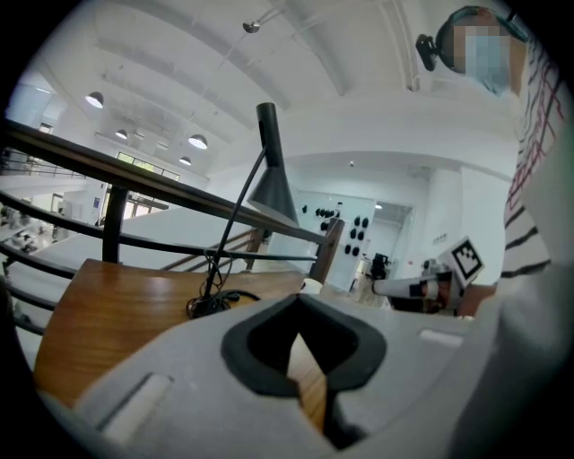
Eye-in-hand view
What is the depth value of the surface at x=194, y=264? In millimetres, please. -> 1672
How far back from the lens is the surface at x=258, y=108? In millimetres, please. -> 241
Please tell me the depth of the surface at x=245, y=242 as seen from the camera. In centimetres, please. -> 231.7
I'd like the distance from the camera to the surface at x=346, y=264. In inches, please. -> 131.9
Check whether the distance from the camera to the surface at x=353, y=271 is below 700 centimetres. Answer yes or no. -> Yes.
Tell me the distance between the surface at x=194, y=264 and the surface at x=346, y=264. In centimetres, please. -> 333.3
